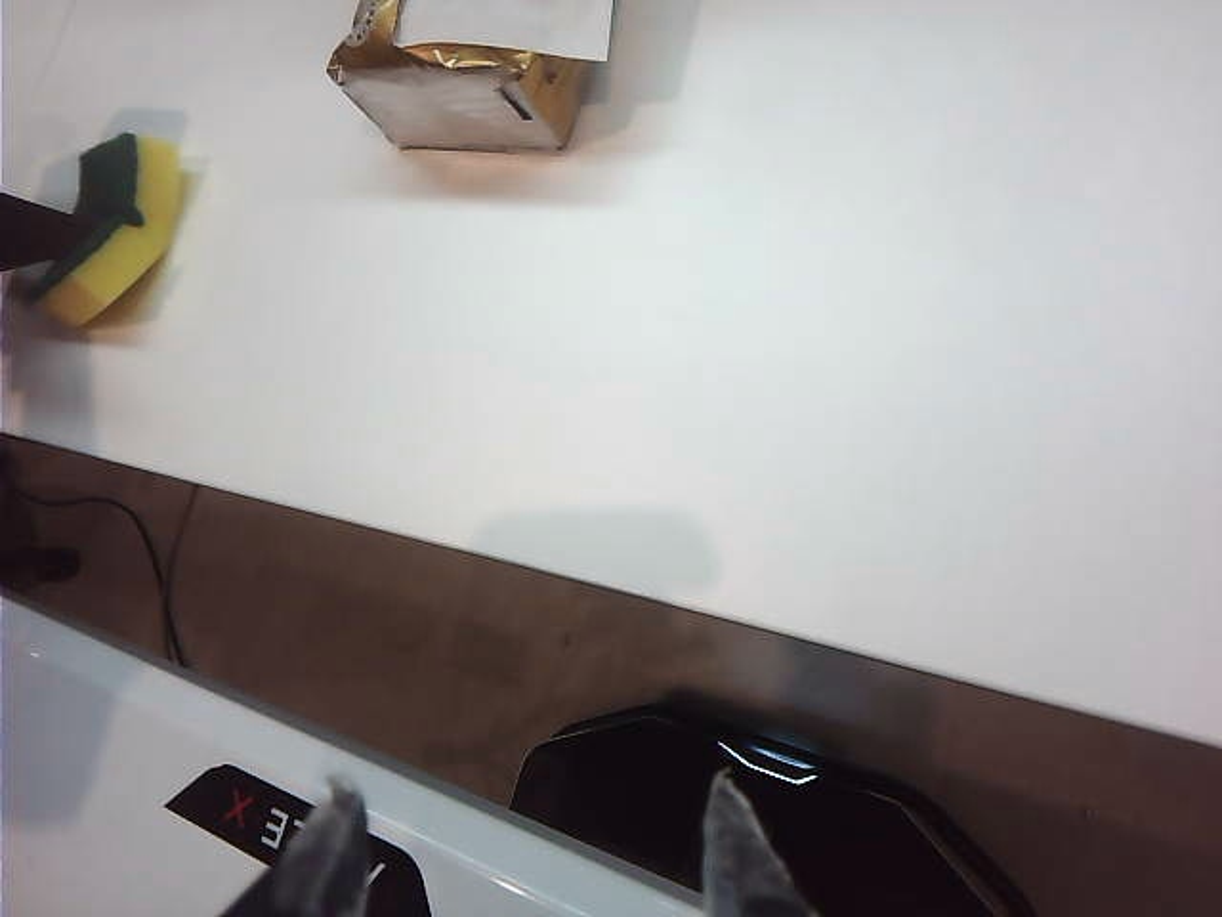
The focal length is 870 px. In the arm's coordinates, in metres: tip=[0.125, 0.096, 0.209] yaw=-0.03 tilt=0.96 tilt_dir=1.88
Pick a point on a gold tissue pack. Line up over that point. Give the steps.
Gold tissue pack: at (434, 96)
Going straight down, the gripper lands at: (1005, 773)
Offset right in the picture ≈ -0.151 m
Offset up in the picture ≈ 0.263 m
Picture right, in the arm's axes = (cos(yaw), sin(yaw)) = (cos(-0.03), sin(-0.03)) = (1.000, -0.030)
Picture up, in the arm's axes = (-sin(yaw), cos(yaw)) = (0.030, 1.000)
Move = offset right * picture right + offset up * picture up = -0.151 * (1.000, -0.030) + 0.263 * (0.030, 1.000) = (-0.143, 0.268) m
New position = tip + move = (0.125, 0.096) + (-0.143, 0.268) = (-0.018, 0.364) m
Length of the move = sqrt((-0.143)^2 + 0.268^2) = 0.304 m
Lined up before the move (within 0.02 m)? 0.304 >= 0.02, so no
